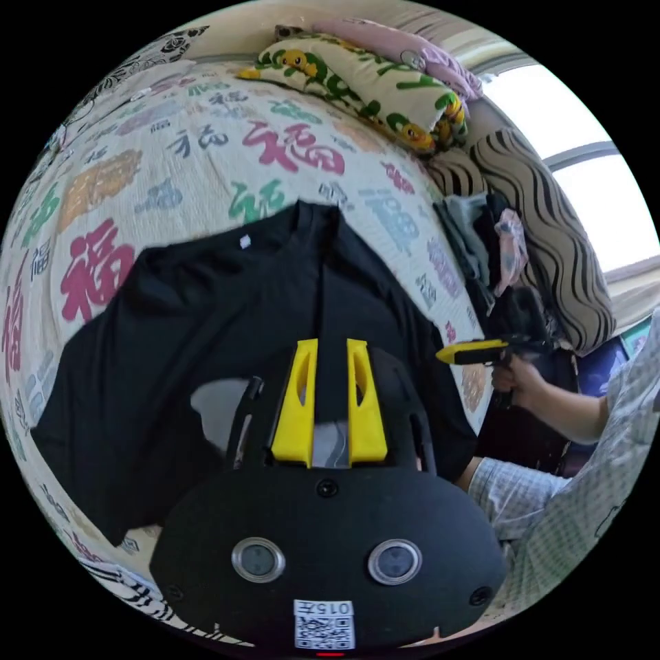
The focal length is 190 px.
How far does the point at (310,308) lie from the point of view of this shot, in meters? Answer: 0.203 meters.
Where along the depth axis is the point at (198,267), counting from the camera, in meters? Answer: 0.154 meters.
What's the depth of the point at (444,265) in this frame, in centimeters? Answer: 39.0 centimeters.
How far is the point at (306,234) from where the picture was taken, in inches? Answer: 8.1 inches.
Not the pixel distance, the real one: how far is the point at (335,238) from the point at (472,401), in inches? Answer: 17.9 inches.
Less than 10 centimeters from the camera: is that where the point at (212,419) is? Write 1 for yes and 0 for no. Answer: 0
